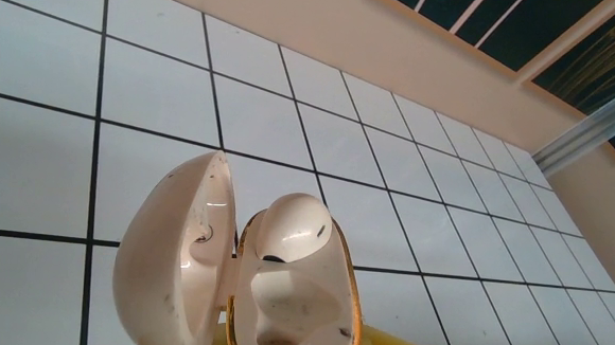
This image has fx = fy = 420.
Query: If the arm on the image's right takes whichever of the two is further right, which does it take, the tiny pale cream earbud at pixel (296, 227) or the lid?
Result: the tiny pale cream earbud
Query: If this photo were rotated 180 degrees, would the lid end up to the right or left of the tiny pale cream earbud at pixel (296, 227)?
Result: right
